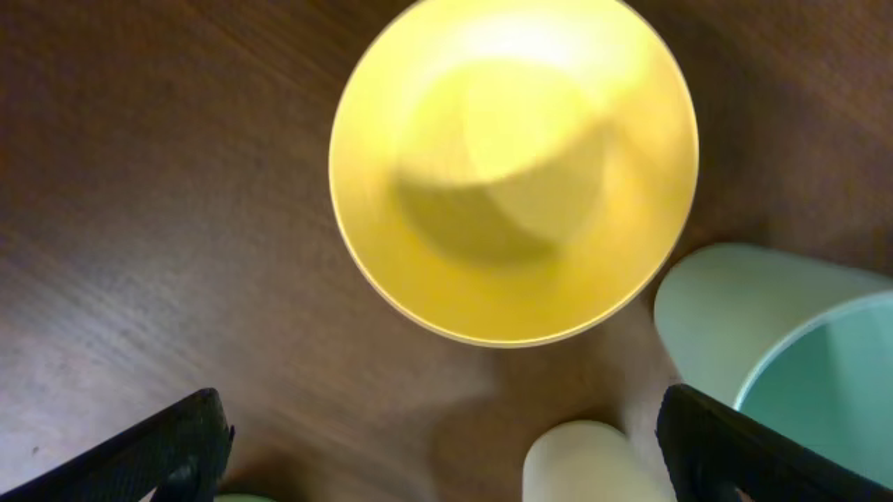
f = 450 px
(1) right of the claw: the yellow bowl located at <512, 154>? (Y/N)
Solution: Y
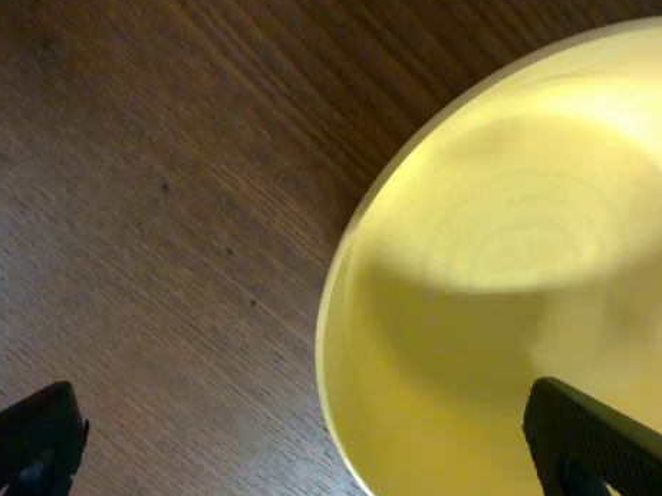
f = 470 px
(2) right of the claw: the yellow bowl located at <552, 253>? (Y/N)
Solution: Y
